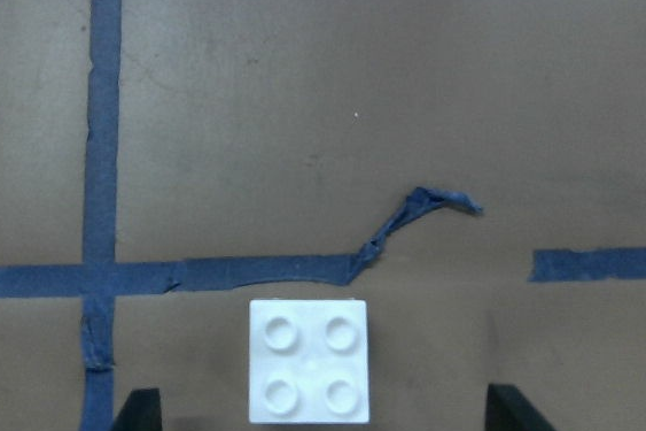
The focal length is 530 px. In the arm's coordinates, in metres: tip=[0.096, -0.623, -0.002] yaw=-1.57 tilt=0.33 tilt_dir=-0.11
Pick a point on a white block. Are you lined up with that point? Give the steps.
White block: pixel (308, 370)
Spot straight below the gripper: (320, 399)
Error right in the picture ≈ -0.005 m
Error up in the picture ≈ 0.010 m
Picture right, in the arm's axes = (cos(yaw), sin(yaw)) = (cos(-1.57), sin(-1.57)) = (0.001, -1.000)
Picture up, in the arm's axes = (-sin(yaw), cos(yaw)) = (1.000, 0.001)
Move = error right × picture right + error up × picture up = -0.005 × (0.001, -1.000) + 0.010 × (1.000, 0.001) = (0.010, 0.005) m
Target = tip + move = (0.096, -0.623) + (0.010, 0.005) = (0.106, -0.618) m
Length of the move = √(0.010² + 0.005²) = 0.011 m
Lined up (within 0.02 m)? 0.011 < 0.02, so yes
